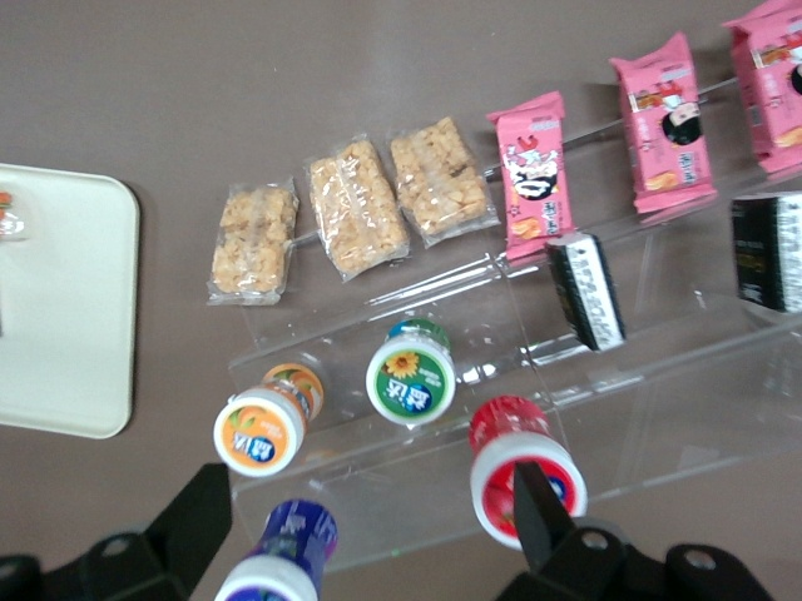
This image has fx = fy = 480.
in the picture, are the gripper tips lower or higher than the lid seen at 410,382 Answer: Lower.
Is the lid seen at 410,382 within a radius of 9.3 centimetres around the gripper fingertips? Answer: Nope.
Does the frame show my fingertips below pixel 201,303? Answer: Yep.
